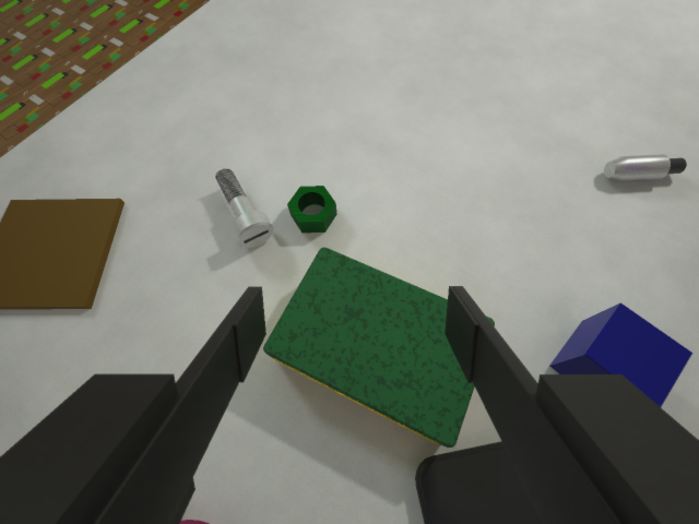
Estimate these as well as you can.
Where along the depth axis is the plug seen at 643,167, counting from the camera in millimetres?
Estimated at 220 millimetres.
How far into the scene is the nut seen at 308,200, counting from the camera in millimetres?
About 227 millimetres.
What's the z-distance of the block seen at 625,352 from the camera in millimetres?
Depth: 156 millimetres.
